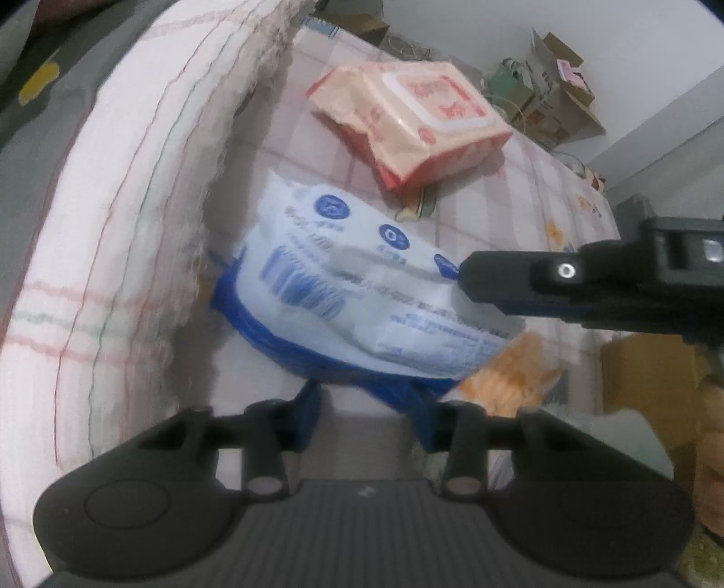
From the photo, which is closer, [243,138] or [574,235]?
[243,138]

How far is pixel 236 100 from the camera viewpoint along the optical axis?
6.37 inches

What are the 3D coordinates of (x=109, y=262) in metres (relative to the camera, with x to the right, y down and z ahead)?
(-0.097, -0.016, 0.100)

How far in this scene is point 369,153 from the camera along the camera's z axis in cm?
22.8

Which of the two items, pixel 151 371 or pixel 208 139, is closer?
pixel 151 371

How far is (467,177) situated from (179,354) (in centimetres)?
28.5

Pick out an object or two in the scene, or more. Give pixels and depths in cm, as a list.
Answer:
- checked bedsheet [293,148]: 22.2 cm
- long rolled white blanket [112,225]: 10.3 cm

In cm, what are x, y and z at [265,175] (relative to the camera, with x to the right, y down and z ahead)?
(-6.7, -8.6, 20.5)

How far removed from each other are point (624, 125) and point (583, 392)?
148.3cm

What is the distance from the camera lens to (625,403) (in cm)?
26.5

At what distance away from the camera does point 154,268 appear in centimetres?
11.5

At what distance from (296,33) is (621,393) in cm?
51.3

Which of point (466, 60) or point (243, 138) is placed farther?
point (466, 60)

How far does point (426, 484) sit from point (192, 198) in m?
0.144

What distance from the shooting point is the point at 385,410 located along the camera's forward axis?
19.6cm

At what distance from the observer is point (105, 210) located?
0.102 metres

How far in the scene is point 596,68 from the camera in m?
1.093

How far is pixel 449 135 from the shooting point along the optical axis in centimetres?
22.7
